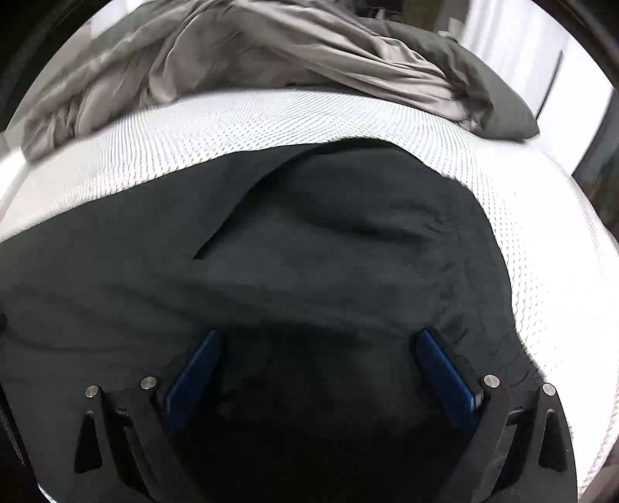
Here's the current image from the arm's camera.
How far back from the lens is the spot at [303, 383]? 105 mm
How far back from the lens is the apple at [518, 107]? I don't see the apple anywhere in the frame.
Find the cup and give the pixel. I'd need a view that shows the cup, and this one doesn't.
